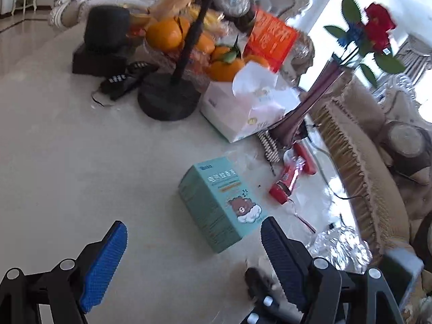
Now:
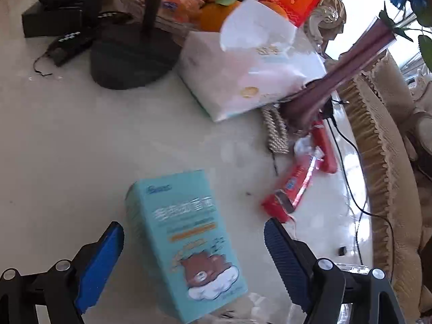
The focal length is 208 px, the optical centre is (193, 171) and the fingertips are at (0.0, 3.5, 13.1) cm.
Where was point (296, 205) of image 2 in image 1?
[292, 190]
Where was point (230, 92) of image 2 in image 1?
[240, 122]
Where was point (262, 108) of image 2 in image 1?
[258, 133]
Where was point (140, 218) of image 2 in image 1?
[200, 184]
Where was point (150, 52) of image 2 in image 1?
[180, 95]
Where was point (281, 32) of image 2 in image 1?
[267, 79]
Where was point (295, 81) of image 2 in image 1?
[278, 113]
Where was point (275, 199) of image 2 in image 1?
[277, 186]
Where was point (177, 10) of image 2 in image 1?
[195, 65]
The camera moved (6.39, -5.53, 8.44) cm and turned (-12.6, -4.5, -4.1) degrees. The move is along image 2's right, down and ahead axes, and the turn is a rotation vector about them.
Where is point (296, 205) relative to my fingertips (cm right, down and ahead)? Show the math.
In image 1: (292, 190)
Lens distortion: significant, but it mostly cancels in the depth
Corrected for the turn = (292, 190) rotated by (12.6, 4.5, 4.1) degrees = (313, 152)
Shift in y = 152 - 205 = -53 px
Pixels from centre = 152 - 171 = -19 px
Depth = (focal length * move down - pixels from centre * move ahead) / shift = (208 * (-5.53) - (-19) * 8.44) / (-53) = (-1150.24 - (-160.36)) / (-53) = -989.88 / (-53) = 18.7 cm
Right of the camera: about 10.2 cm
Down from the camera: about 3.5 cm
Offset = (right, down, depth) - fingertips = (10.2, 3.5, 18.7) - (0.0, 3.5, 13.1) = (10.2, 0.0, 5.6) cm
Between the fingers? no
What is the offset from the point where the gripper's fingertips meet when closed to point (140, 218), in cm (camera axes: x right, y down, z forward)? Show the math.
In image 1: (200, 184)
Lens distortion: small
Corrected for the turn = (200, 184) rotated by (12.6, 4.5, 4.1) degrees = (217, 139)
Shift in y = 139 - 218 = -79 px
Pixels from centre = 139 - 171 = -32 px
Depth = (focal length * move down - pixels from centre * move ahead) / shift = (208 * (-5.53) - (-32) * 8.44) / (-79) = (-1150.24 - (-270.08)) / (-79) = -880.16 / (-79) = 11.1 cm
Right of the camera: about -2.9 cm
Down from the camera: about 2.7 cm
Offset = (right, down, depth) - fingertips = (-2.9, 2.7, 11.1) - (0.0, 3.5, 13.1) = (-2.9, -0.8, -2.0) cm
Between the fingers? maybe
